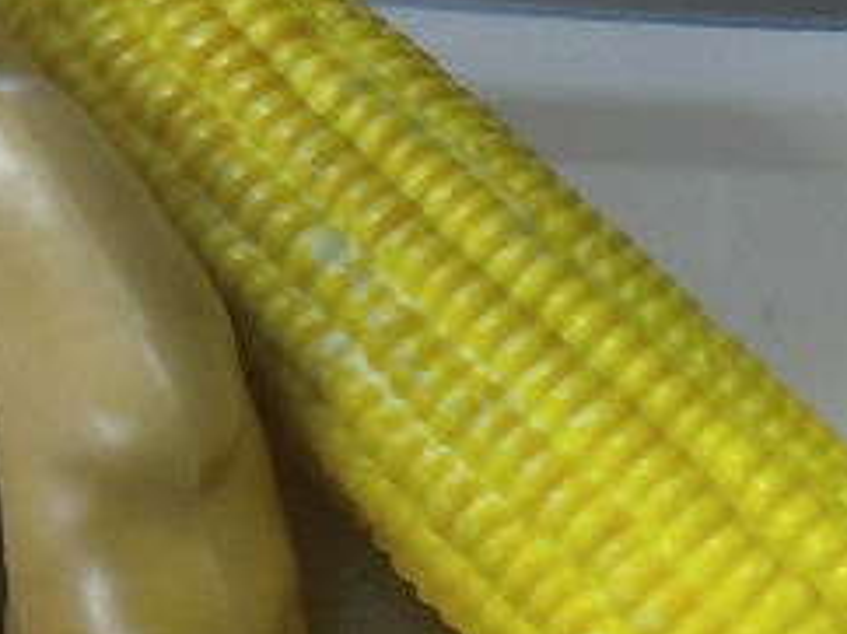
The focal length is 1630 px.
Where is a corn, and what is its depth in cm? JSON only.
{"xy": [722, 607], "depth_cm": 18.4}
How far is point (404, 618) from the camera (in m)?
0.223
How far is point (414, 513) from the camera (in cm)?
19.4
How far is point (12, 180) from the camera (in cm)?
17.7
